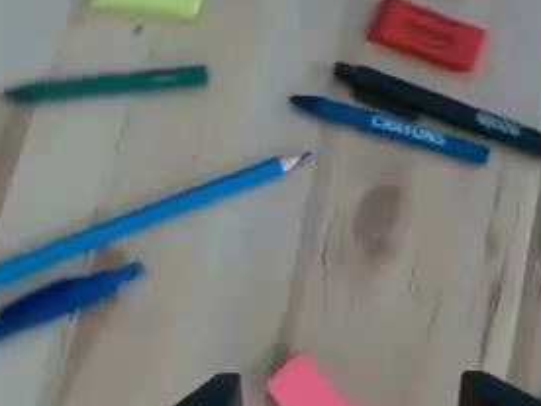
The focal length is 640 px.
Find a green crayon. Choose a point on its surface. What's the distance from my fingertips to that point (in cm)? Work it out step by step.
Where the fingertips would meet: at (359, 400), depth ≈ 10.9 cm
Green crayon: at (108, 81), depth ≈ 27.6 cm
Forward = object depth - fingertip depth = 27.6 - 10.9 = 16.7 cm
Right of the fingertips ≈ -9.3 cm
Down from the fingertips ≈ -11.0 cm
Total distance = √(forward² + right² + down²) = √(16.7² + (-9.3)² + (-11.0)²) = 22.1 cm
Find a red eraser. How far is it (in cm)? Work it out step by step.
Pixel: (426, 34)
Opposite edges: (372, 14), (480, 54)
Apparent size = √((480 - 372)² + (54 - 14)²) = 115 px
True size ≈ 5.2 cm
Depth = focal length · true size / apparent size = 640 · 5.2 / 115 = 28.9 cm
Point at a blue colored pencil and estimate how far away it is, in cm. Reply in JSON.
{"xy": [93, 240], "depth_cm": 26.2}
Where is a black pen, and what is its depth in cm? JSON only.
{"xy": [492, 126], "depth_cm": 27.3}
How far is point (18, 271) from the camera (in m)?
0.259
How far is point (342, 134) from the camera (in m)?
0.279
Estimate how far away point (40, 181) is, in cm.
27.2
